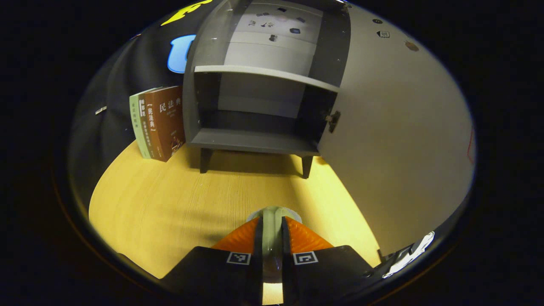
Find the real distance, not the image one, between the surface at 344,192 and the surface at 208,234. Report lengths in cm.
It comes to 43.7 cm.

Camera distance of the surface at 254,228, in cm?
Approximately 11.2 cm.

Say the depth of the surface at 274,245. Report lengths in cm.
It's 9.2 cm away.

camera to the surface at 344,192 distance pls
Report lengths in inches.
16.1 in or so.

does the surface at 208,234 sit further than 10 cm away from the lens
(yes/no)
yes

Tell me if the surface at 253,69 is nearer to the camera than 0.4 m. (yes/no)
yes

